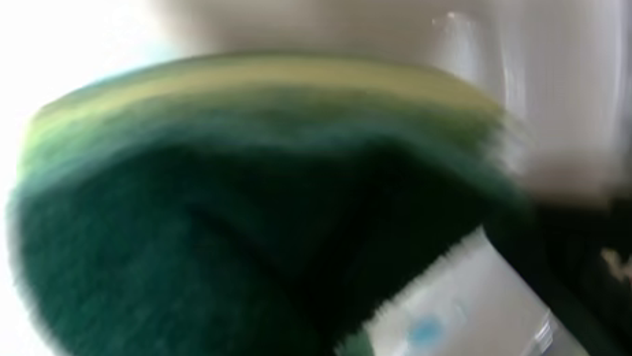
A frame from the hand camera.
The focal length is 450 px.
what is distance between the spot at (378,40) and the spot at (92,103)
Give it in millimeters. 57 mm
what is distance between the spot at (562,269) and the spot at (177,69)
Give it in millimeters. 95 mm
what is distance between the spot at (71,145) and the spot at (557,303)
Give it in millimeters. 108 mm
How far is the spot at (69,45) from me, looking through this camera? Give it in millimeters. 64 mm
